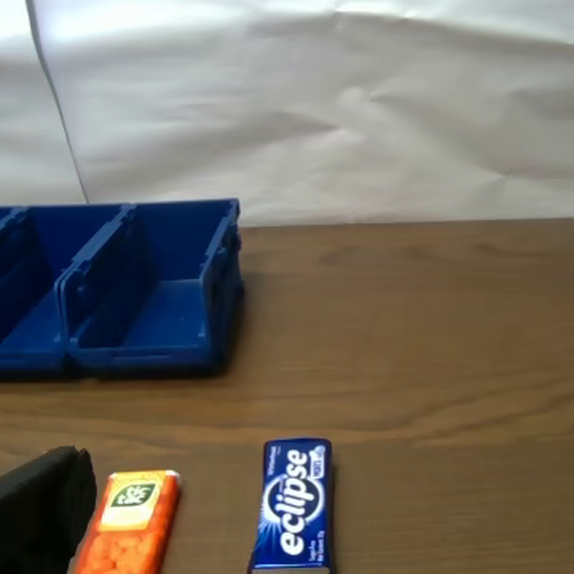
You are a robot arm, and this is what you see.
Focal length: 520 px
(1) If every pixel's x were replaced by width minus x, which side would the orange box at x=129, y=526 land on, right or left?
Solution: right
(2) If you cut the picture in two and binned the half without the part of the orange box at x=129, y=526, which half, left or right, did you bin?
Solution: right
